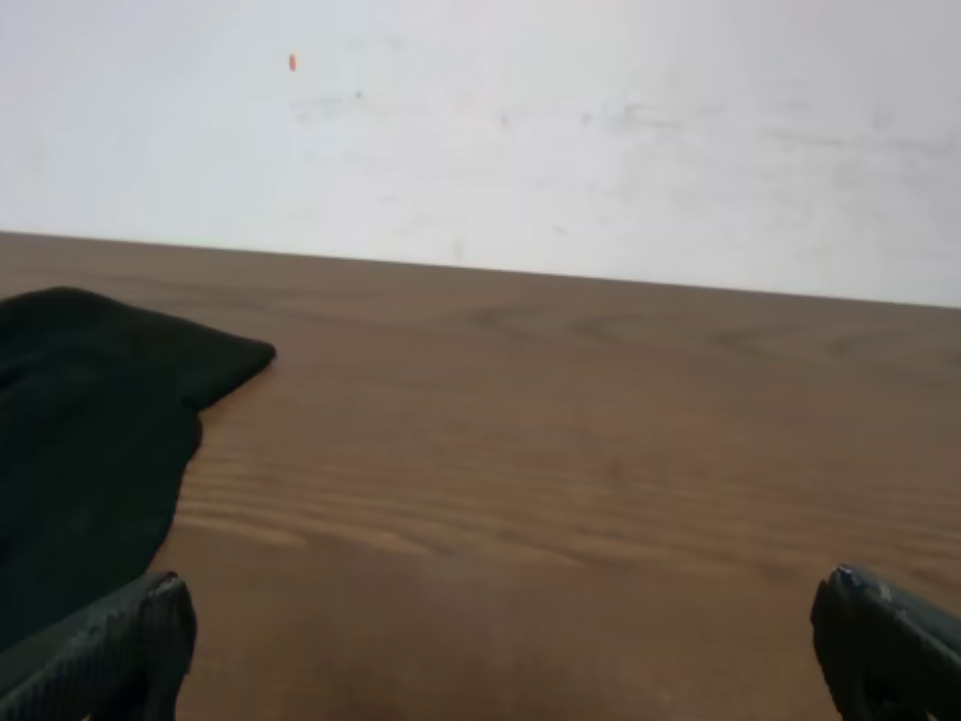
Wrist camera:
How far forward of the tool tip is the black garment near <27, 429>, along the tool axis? roughly 9 inches
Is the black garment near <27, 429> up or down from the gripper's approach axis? down
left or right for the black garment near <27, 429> left
